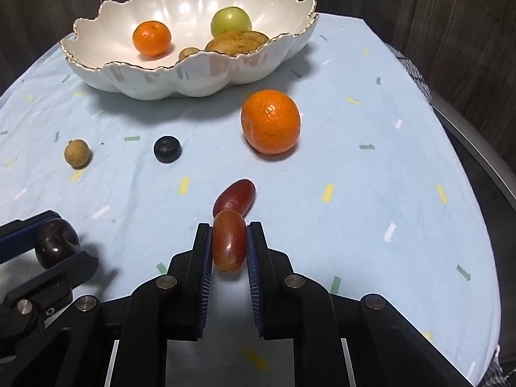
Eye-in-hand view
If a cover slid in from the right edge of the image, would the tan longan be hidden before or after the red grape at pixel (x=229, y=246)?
after
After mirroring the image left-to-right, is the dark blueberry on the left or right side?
right
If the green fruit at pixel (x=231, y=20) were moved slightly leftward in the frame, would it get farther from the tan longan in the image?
no
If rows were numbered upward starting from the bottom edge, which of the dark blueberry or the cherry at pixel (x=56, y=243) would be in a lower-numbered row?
the cherry
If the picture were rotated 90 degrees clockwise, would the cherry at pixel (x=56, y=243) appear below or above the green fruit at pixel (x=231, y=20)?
above
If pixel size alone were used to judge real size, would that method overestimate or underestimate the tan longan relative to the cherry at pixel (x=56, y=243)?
underestimate
